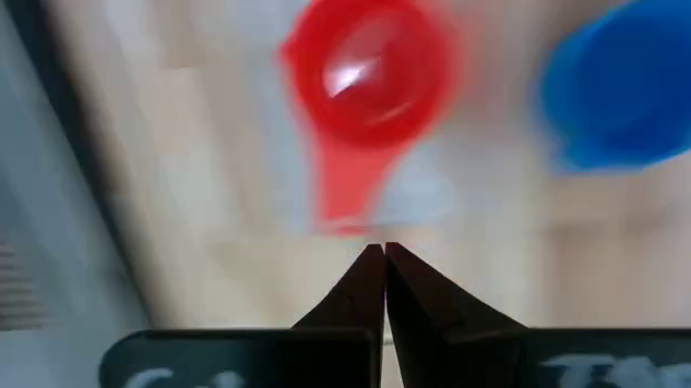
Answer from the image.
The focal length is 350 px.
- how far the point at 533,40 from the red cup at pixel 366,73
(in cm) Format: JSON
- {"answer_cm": 10.3}
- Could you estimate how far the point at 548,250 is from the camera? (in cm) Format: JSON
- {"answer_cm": 25.2}
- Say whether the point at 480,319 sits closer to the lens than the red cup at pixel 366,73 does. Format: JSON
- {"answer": true}
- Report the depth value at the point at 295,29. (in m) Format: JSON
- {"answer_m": 0.229}
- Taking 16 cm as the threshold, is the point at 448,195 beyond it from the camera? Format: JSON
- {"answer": true}
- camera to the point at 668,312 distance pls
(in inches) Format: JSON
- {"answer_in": 10.0}
